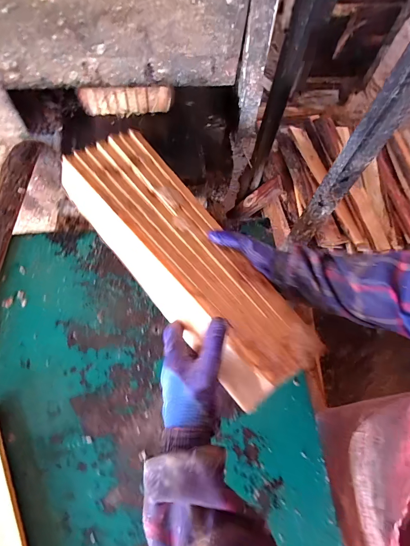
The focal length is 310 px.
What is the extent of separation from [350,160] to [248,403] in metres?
0.48

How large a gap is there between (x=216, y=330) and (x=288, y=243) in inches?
24.97

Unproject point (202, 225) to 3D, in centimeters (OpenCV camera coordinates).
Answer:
(-0.5, -7.6, 50.2)

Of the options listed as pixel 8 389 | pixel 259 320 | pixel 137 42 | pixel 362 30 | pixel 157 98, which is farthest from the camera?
pixel 362 30

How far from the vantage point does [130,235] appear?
46.4cm

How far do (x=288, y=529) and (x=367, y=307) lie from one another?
32.3 centimetres

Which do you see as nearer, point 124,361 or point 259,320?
point 259,320

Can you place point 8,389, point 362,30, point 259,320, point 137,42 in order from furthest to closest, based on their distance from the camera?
point 362,30
point 137,42
point 8,389
point 259,320

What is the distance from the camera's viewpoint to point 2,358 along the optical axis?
19.14 inches

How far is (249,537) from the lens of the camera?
0.27 m

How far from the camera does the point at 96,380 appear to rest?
1.604 feet

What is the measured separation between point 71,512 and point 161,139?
695 mm

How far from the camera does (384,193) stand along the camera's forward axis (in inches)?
44.52

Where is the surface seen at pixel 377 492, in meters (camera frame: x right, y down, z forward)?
(0.214, 0.274, 0.394)

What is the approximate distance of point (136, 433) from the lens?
45.9 cm

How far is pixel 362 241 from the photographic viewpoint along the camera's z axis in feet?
3.25

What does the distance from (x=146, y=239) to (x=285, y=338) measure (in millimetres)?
238

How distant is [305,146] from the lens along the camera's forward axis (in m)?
1.13

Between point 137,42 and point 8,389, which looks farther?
point 137,42

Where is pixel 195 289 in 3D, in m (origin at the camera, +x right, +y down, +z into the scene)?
(-0.012, 0.022, 0.417)

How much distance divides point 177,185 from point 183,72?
238 millimetres

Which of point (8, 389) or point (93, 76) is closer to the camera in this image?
point (8, 389)

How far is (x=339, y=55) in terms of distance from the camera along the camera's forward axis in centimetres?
172.8
